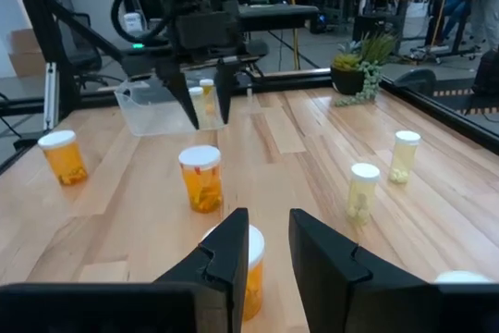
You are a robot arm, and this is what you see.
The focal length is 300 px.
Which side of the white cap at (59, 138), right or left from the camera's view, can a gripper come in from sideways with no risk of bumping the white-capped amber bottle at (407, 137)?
Left.
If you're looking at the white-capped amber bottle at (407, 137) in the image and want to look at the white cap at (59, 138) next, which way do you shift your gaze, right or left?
Left.
